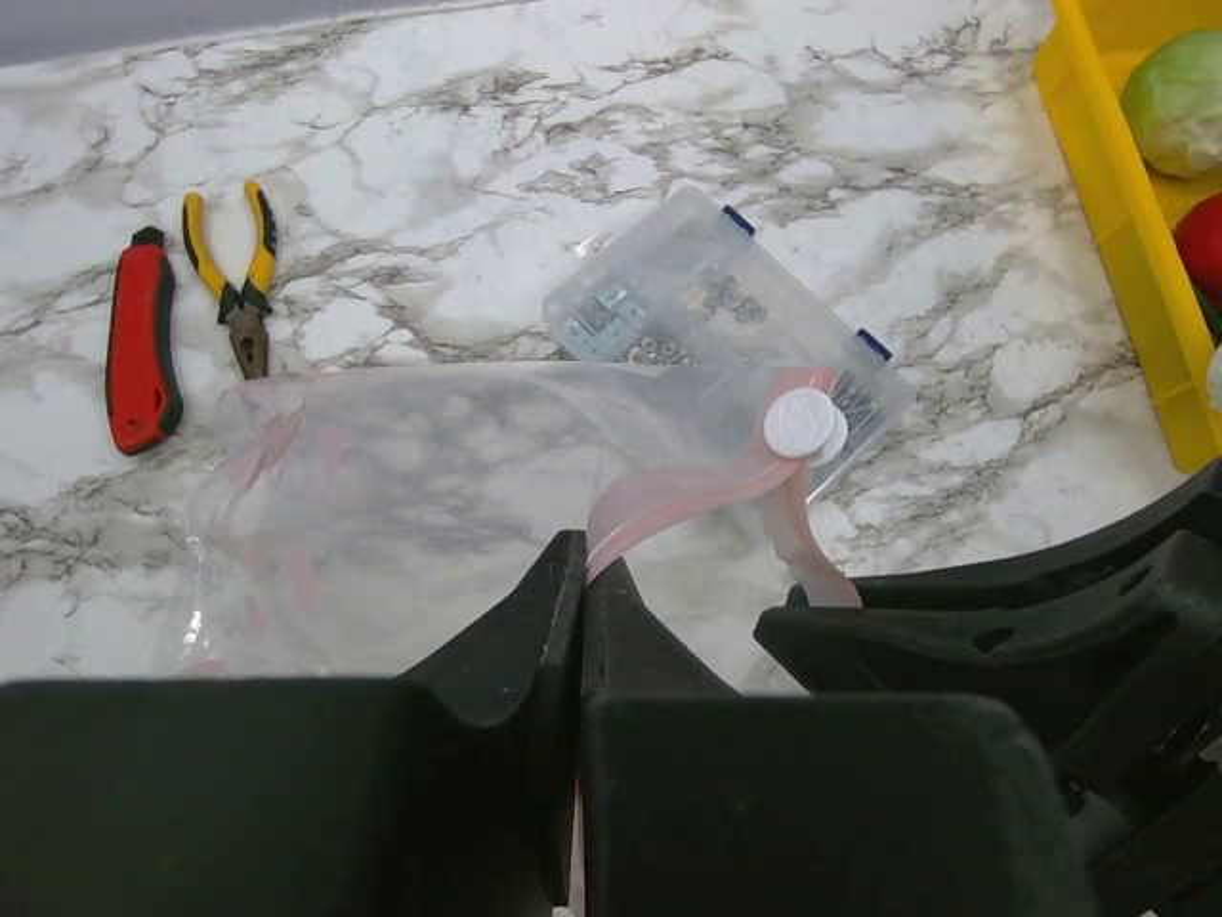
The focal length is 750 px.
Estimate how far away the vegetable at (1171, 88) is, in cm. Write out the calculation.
True span ≈ 8.7 cm
Edge pixels: (1171, 41), (1171, 174)
Span in the image = 174 - 41 = 133 px
Depth = focal length × true span / span in the image = 750 × 8.7 / 133 = 49.1 cm
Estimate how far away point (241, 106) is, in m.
0.531
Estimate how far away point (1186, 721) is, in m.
0.128
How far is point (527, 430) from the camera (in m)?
0.475
